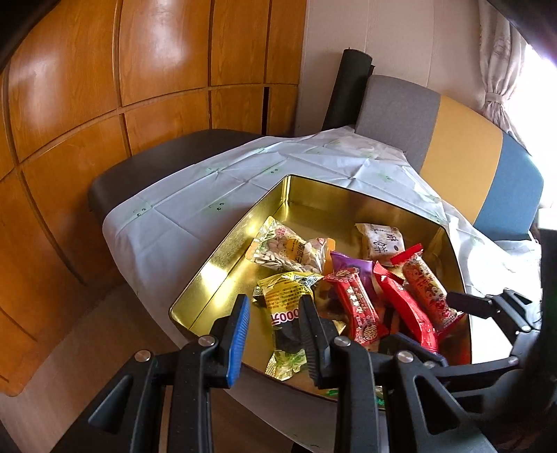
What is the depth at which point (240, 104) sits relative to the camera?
0.877 meters

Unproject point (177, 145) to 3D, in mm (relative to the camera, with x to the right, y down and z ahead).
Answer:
(-308, -314, 587)

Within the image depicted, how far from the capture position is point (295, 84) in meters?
1.118

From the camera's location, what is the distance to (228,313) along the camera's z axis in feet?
0.689

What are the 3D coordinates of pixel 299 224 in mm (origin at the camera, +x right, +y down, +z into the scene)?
(39, -27, 317)

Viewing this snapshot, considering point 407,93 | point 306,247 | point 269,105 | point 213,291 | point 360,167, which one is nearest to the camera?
point 213,291

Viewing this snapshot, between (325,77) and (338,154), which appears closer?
(338,154)

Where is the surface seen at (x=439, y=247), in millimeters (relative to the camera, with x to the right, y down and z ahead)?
(261, 7, 264)

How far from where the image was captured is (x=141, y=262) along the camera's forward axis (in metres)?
0.254

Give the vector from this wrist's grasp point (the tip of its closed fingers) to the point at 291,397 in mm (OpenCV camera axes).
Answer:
(16, 106, 28)

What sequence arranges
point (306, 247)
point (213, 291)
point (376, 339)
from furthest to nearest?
point (306, 247)
point (213, 291)
point (376, 339)

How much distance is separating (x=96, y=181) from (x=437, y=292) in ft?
2.546

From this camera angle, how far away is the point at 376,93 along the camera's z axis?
768 millimetres

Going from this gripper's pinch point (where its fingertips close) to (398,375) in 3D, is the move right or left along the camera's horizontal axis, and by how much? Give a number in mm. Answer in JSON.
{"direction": "right", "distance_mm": 44}

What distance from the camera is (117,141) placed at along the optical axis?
1.642 feet

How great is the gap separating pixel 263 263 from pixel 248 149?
410 millimetres

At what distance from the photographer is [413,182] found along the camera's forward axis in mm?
481

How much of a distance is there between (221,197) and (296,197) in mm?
131

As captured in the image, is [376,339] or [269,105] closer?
[376,339]

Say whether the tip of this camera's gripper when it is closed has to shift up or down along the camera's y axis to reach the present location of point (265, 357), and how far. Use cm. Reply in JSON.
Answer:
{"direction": "down", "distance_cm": 7.2}

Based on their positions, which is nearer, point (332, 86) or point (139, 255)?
point (139, 255)

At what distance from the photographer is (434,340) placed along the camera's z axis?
0.490 feet

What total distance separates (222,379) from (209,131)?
81.7 cm

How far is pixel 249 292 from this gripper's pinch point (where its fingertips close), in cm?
10.5

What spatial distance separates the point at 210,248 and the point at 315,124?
1345 mm

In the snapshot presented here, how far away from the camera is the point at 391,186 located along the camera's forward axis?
44.3 cm

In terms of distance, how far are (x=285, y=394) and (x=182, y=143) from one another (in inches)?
28.24
